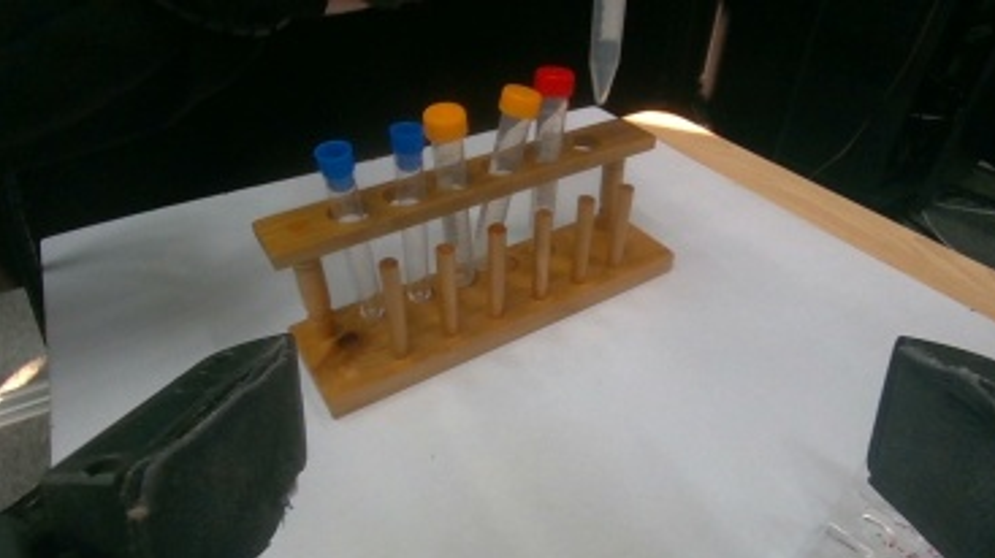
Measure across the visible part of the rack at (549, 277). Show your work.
Real size ≈ 19.6 cm
Opposite edges: (308, 314), (633, 194)
Size in pixels = sqrt((633 - 308)^2 + (314 - 194)^2) = 346 px
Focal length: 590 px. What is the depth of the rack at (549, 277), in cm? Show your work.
Depth = focal length * real size / size in pixels = 590 * 19.6 / 346 = 33.4 cm
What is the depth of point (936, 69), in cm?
136.0
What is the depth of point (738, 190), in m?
0.489
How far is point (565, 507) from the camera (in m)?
0.266
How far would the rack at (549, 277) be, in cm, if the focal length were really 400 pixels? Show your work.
Depth = focal length * real size / size in pixels = 400 * 19.6 / 346 = 22.7 cm
